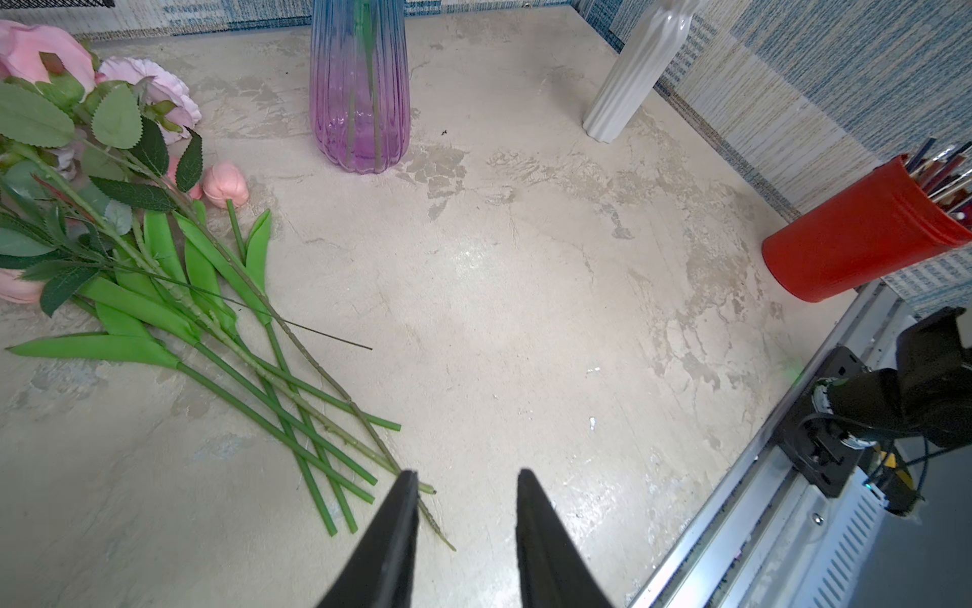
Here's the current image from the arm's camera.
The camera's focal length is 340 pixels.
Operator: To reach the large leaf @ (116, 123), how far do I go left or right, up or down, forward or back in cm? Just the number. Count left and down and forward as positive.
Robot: +27.3, -8.0, +22.8
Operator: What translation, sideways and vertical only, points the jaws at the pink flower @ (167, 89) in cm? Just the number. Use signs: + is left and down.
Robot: +27.7, -10.4
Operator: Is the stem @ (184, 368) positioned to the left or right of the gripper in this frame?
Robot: left
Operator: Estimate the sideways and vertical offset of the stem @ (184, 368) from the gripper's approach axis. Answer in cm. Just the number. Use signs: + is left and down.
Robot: +21.3, +7.2
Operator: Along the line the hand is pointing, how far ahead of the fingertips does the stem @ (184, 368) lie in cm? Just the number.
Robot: 14.1
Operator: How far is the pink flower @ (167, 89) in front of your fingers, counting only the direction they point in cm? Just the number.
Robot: 29.4
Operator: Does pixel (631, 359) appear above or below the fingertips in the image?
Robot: above
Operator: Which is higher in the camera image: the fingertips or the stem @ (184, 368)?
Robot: the stem @ (184, 368)
